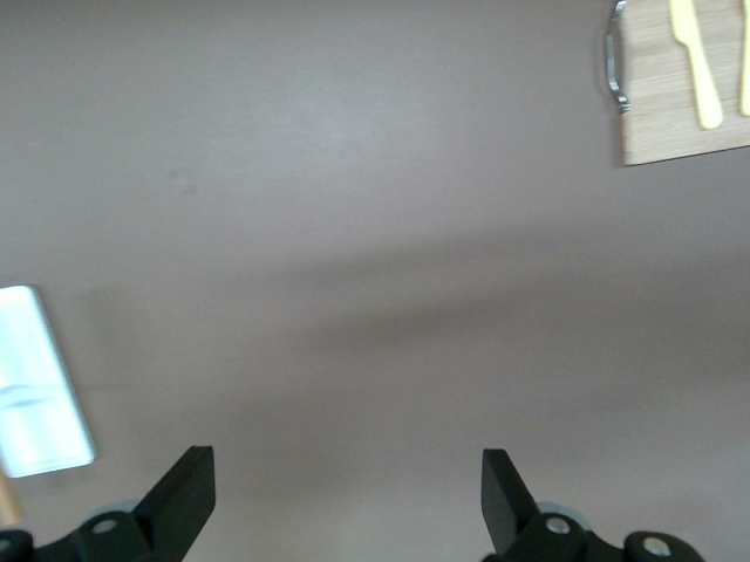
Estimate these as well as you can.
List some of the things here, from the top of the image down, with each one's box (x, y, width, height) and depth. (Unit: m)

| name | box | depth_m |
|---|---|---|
| yellow knife | [670, 0, 53, 129] | 0.490 |
| wooden tray | [620, 0, 130, 165] | 0.506 |

